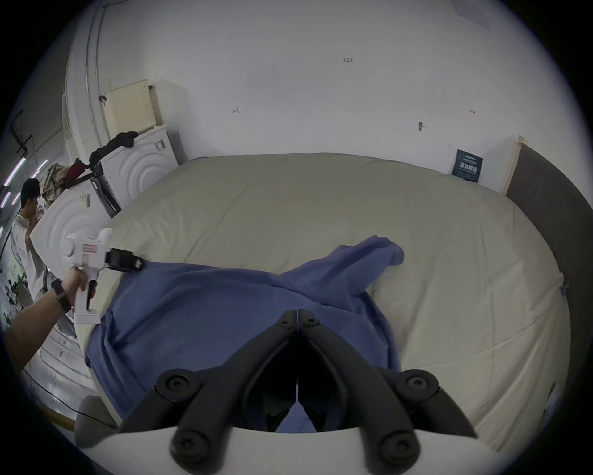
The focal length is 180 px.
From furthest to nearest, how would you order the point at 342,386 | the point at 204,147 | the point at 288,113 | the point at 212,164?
the point at 204,147 → the point at 212,164 → the point at 288,113 → the point at 342,386

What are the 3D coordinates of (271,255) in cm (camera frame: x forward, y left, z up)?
(32.7, 4.8, -3.3)

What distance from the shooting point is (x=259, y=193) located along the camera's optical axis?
509 millimetres

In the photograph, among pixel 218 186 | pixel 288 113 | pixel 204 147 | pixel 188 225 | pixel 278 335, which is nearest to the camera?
pixel 278 335

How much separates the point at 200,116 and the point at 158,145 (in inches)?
14.60

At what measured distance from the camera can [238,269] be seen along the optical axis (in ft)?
0.974

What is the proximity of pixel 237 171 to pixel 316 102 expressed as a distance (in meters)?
0.497

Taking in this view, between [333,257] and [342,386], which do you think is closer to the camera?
[342,386]

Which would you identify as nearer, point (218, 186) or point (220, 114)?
point (218, 186)

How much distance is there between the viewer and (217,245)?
361mm

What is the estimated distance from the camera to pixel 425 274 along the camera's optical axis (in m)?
0.253

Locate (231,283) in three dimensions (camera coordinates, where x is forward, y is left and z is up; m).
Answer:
(0.282, 0.112, -0.077)

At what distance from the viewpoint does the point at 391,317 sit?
0.710ft

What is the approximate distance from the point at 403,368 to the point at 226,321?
263 mm

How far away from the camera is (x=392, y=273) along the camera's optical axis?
0.878 ft

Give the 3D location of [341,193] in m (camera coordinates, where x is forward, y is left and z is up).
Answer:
(0.466, -0.125, 0.123)

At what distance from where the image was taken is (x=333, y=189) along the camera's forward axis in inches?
19.19

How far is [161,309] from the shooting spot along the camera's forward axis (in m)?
0.237

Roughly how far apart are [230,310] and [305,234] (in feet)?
0.669

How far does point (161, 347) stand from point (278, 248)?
284 mm

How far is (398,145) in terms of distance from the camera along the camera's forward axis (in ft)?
2.185

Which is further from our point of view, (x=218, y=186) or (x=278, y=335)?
(x=218, y=186)

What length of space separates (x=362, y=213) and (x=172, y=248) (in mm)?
475
